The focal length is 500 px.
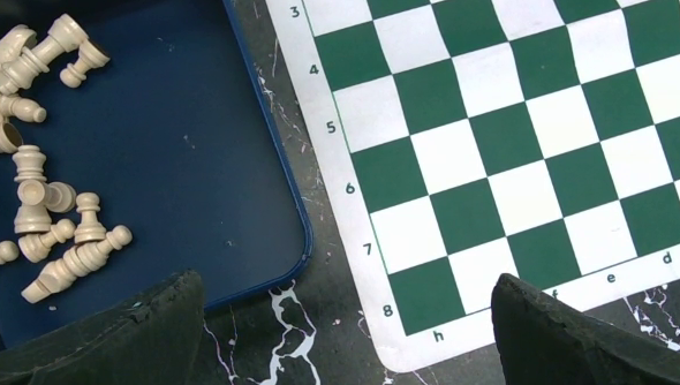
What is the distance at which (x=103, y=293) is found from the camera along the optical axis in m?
0.281

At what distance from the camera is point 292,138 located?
0.968 ft

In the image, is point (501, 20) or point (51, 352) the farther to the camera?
point (501, 20)

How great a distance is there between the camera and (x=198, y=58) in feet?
0.975

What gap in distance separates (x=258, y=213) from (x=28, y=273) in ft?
0.437

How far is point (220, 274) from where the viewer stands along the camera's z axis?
0.283 meters

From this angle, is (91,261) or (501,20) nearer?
(91,261)

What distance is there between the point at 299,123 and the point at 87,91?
0.123 meters

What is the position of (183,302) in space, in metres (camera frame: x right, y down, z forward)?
(-0.041, 0.029, 0.131)

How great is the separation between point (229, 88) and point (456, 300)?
0.594 ft

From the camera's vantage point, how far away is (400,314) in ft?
0.933

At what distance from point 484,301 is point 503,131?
0.101 m

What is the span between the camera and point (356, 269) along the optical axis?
0.287 meters

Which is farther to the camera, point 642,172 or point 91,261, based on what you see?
point 642,172

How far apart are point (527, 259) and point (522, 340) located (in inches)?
7.28

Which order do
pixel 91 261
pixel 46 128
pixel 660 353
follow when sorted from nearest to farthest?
pixel 660 353 → pixel 91 261 → pixel 46 128

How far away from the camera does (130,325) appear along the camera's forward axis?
0.329 feet

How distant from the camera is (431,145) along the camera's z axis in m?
0.296

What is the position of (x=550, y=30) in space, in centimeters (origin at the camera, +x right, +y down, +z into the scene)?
(12.9, -9.9, 30.6)

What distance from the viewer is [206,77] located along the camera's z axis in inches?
11.66

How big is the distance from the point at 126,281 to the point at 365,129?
0.162 metres

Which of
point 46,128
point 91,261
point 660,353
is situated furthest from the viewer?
point 46,128

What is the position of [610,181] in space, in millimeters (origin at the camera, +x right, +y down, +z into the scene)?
(164, -7, 297)
